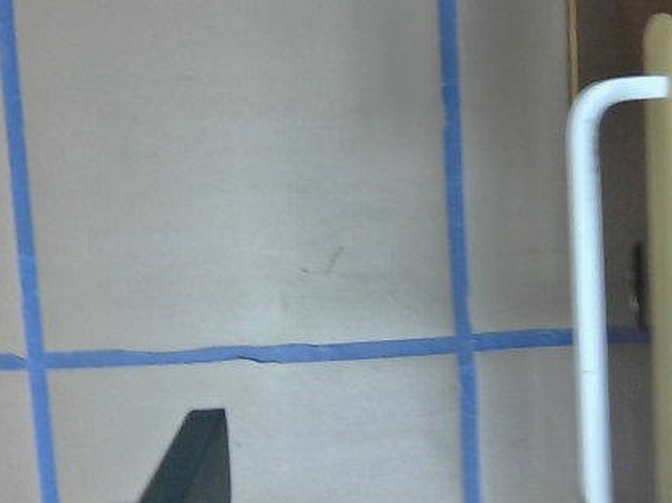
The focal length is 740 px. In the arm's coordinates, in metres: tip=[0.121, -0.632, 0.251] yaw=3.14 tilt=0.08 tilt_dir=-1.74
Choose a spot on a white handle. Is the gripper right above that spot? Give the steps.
White handle: at (599, 96)
Going straight down, the gripper lands at: (413, 241)
Offset right in the picture: about 0.065 m
Offset up in the picture: about 0.073 m
Picture right, in the arm's axes = (cos(yaw), sin(yaw)) = (cos(3.14), sin(3.14)) = (-1.000, 0.002)
Picture up, in the arm's axes = (-sin(yaw), cos(yaw)) = (-0.002, -1.000)
Move = offset right * picture right + offset up * picture up = 0.065 * (-1.000, 0.002) + 0.073 * (-0.002, -1.000) = (-0.065, -0.073) m
Target = tip + move = (0.121, -0.632) + (-0.065, -0.073) = (0.056, -0.705) m
Length of the move = sqrt((-0.065)^2 + (-0.073)^2) = 0.098 m
Lined up (within 0.02 m)? 0.098 >= 0.02, so no
